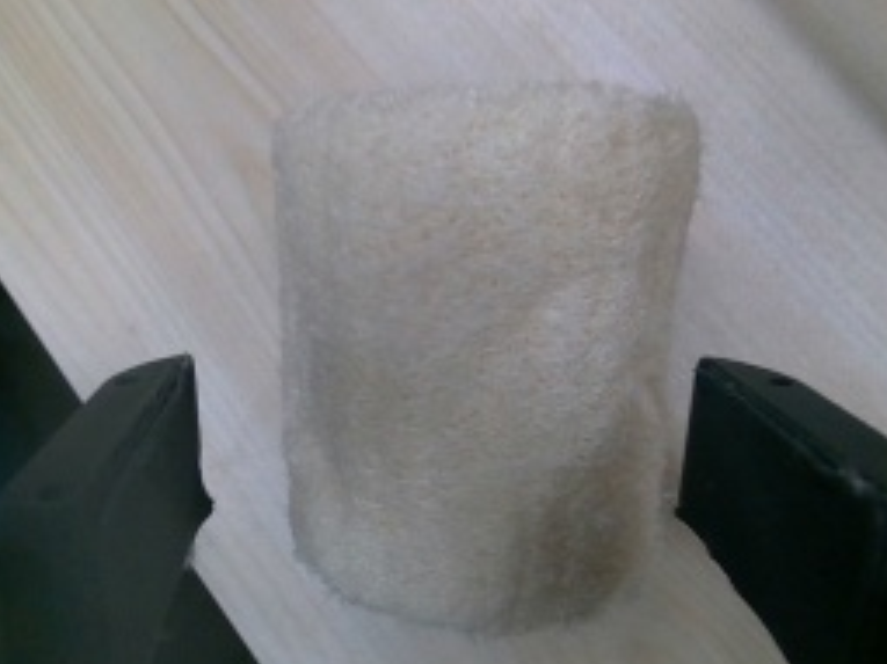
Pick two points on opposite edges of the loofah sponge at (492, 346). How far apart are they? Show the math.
Real size ≈ 7.3 cm
Opposite edges: (483, 86), (502, 632)
Apparent size = √((502 − 483)² + (632 − 86)²) = 546 px
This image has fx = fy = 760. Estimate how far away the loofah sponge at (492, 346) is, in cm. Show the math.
Depth = focal length × real size ÷ apparent size = 760 × 7.3 ÷ 546 = 10.2 cm
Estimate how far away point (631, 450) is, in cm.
10.7
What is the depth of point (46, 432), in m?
0.266
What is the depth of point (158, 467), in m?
0.081
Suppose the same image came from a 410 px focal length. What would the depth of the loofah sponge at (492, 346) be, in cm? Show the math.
Depth = focal length × real size ÷ apparent size = 410 × 7.3 ÷ 546 = 5.5 cm
